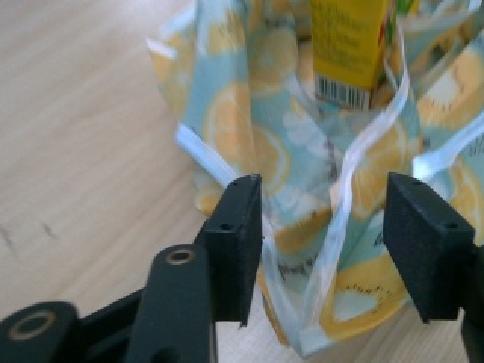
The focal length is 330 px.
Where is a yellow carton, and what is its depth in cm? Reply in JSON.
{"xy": [348, 46], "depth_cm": 17.7}
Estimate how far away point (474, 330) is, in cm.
6.7
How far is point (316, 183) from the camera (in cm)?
18.6
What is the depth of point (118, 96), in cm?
25.3
